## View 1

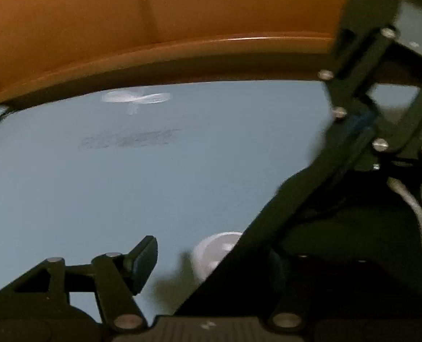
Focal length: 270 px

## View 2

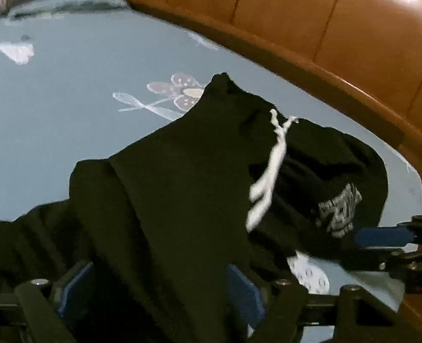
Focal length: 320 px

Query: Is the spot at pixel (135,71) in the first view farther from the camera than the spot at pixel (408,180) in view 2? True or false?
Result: false
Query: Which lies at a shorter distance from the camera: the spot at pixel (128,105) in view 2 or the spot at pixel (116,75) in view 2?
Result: spot at pixel (128,105) in view 2
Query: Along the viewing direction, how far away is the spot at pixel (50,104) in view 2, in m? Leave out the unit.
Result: 0.414
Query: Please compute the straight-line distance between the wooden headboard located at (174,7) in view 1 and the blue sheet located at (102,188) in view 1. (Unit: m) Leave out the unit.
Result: 0.303
